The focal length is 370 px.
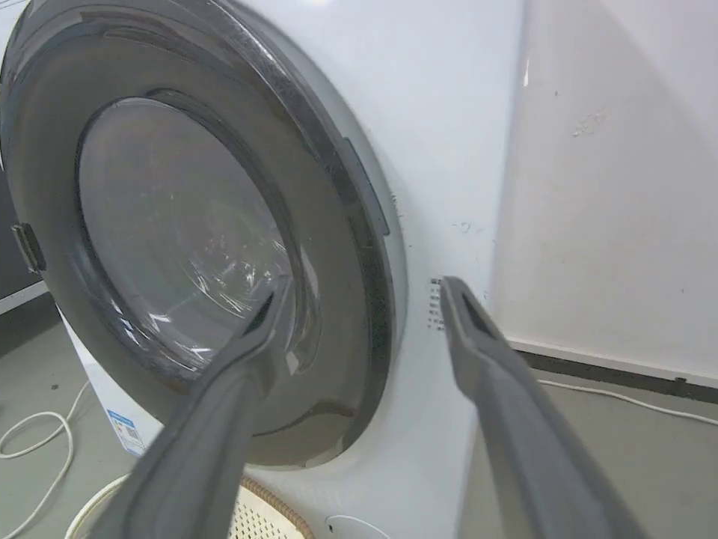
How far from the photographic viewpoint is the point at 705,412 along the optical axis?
710mm

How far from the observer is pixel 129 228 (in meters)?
0.435

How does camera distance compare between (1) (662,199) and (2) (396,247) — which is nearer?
(2) (396,247)

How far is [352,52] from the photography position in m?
0.231

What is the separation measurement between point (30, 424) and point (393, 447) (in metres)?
0.889

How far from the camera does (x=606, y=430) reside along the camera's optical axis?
704mm

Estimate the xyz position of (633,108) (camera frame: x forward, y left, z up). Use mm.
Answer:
(594, -459, 269)

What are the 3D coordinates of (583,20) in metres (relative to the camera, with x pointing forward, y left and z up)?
(0.575, -0.366, 0.405)

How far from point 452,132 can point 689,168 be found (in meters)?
0.628

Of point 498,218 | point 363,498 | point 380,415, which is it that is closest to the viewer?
point 498,218

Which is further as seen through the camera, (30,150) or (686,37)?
(686,37)

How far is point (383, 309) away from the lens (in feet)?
0.789

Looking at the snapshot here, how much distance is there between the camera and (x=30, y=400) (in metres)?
0.852

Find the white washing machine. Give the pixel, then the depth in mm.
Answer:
[449,111], 221 mm

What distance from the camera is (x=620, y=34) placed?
563mm

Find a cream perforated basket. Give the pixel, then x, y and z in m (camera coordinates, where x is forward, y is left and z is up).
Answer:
(264, 508), at (0.483, 0.126, -0.319)

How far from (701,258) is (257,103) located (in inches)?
31.53

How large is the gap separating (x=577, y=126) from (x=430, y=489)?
0.629m

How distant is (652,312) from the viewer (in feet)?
2.318
